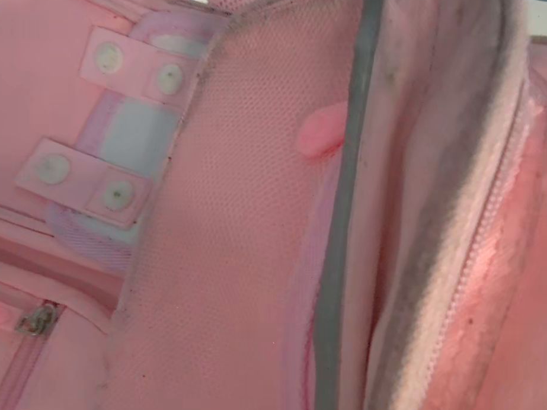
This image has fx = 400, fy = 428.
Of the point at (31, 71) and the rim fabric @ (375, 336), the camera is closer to the rim fabric @ (375, 336).
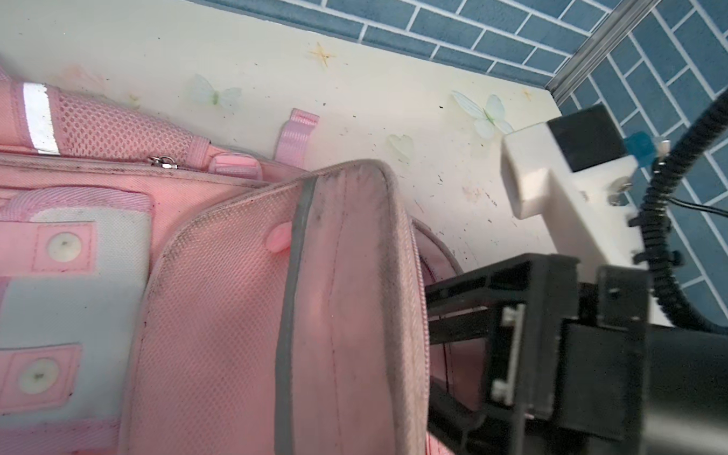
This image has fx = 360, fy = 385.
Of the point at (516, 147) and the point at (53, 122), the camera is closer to the point at (516, 147).
